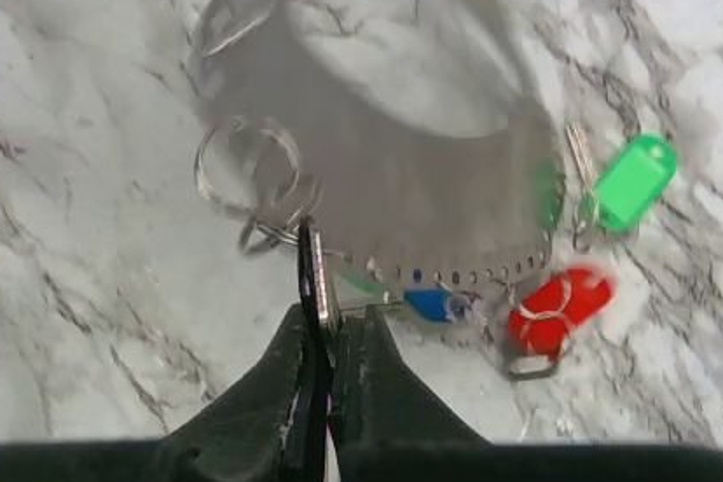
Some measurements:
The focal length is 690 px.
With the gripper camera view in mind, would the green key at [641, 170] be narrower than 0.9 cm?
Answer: no
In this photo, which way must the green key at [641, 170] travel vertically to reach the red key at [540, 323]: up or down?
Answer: down
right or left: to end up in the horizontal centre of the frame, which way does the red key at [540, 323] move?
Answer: left
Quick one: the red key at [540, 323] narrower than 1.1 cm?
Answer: no
